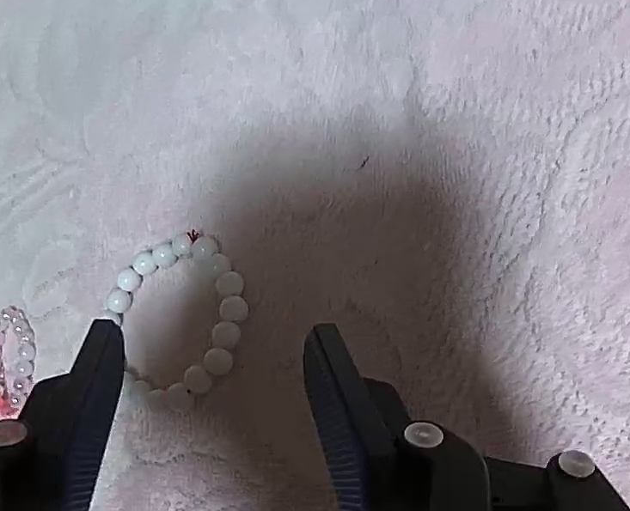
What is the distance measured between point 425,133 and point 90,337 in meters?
0.126

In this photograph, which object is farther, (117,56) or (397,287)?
(117,56)

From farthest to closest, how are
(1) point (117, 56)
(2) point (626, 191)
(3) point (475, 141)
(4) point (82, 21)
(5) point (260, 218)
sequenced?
(4) point (82, 21)
(1) point (117, 56)
(5) point (260, 218)
(3) point (475, 141)
(2) point (626, 191)

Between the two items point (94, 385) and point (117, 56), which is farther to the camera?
point (117, 56)

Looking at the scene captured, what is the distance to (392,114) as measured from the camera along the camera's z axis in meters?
0.184

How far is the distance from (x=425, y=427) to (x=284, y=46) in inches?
6.88

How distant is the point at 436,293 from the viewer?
0.159 m

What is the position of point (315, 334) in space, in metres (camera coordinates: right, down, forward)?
(0.000, 0.017, 0.116)

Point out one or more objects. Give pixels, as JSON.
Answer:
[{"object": "white bead bracelet", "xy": [190, 317]}]

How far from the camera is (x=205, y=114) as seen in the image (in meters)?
0.216

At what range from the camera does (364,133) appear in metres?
0.185

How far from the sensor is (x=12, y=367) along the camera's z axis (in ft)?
0.692

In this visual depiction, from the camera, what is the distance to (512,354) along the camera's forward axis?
0.470 ft

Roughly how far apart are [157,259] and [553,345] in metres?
0.144

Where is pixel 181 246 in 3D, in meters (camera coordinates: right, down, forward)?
(-0.050, -0.003, 0.195)

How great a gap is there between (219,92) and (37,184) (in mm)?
116

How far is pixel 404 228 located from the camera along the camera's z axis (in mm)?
169

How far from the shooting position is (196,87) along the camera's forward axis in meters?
0.224
